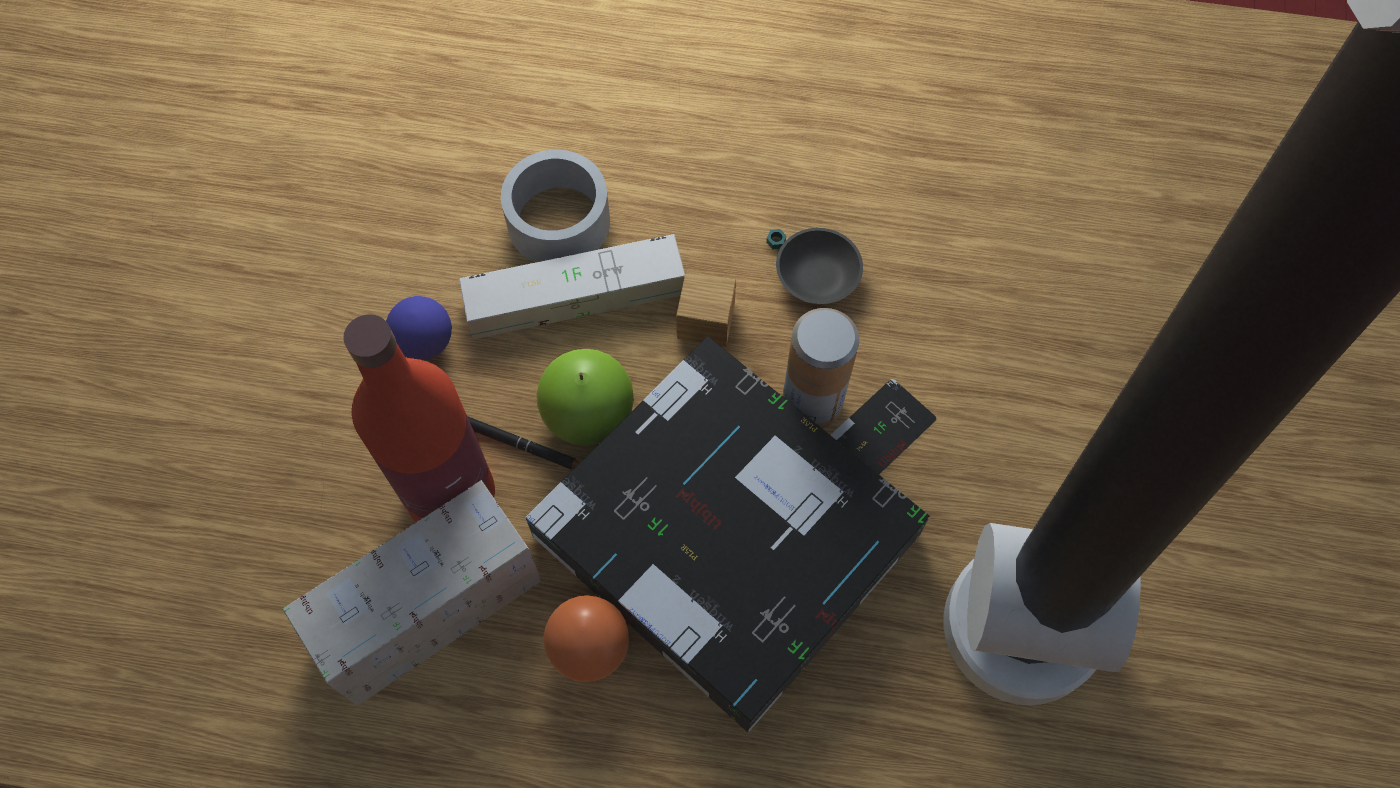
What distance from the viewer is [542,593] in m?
1.06

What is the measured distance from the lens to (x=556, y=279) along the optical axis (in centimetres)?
113.5

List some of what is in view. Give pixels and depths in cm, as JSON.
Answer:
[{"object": "bottle", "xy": [412, 421], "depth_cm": 88.8}]

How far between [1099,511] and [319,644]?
0.56 meters

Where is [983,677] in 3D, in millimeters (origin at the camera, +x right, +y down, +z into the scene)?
(220, 220, 999)

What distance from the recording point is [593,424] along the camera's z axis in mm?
1055

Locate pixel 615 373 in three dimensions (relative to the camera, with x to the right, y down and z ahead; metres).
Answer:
(-0.070, -0.017, 1.065)

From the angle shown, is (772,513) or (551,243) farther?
(551,243)

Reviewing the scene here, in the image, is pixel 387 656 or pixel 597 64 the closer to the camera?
pixel 387 656

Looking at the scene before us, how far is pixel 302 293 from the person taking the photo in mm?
1169

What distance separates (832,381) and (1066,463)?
23.6 centimetres

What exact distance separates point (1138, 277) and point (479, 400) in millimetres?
608

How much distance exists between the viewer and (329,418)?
1.12 m

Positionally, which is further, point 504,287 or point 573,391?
point 504,287

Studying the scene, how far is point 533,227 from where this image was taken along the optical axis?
3.746 feet

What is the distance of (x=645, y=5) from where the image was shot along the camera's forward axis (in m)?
1.30

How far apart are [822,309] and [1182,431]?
15.85 inches

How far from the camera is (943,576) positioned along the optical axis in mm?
1064
